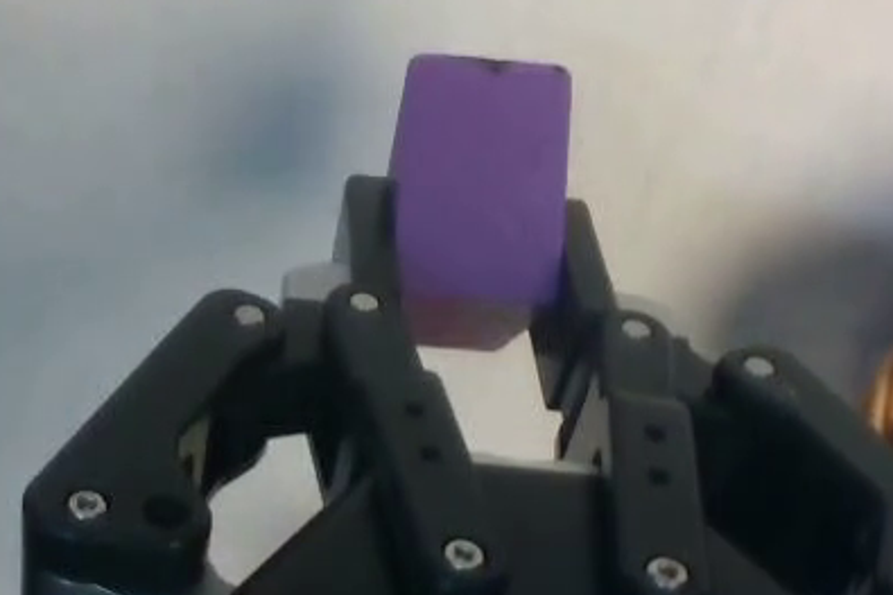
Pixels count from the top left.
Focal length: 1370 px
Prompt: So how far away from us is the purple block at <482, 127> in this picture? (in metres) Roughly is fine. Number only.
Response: 0.21

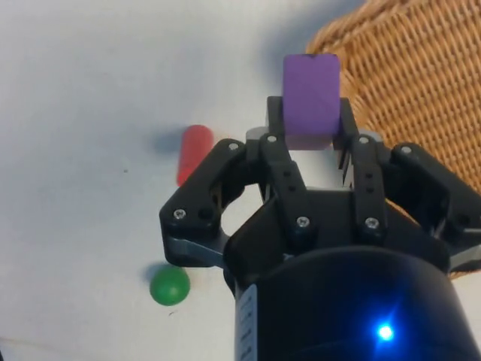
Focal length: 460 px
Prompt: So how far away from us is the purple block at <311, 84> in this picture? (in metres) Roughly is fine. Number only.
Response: 0.20

